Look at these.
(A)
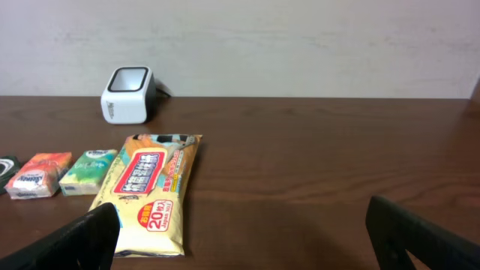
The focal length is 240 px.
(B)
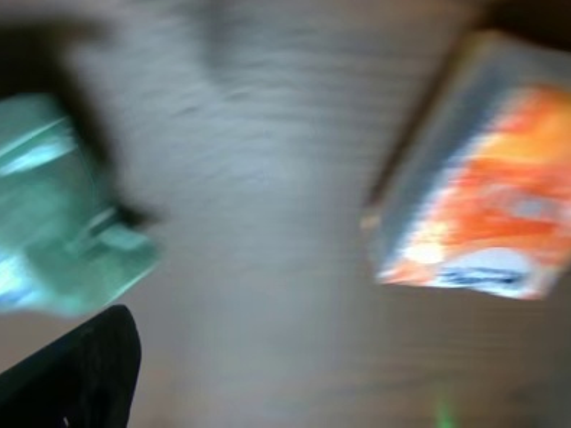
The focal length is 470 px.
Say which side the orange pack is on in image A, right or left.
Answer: left
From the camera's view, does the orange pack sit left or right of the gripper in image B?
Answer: right
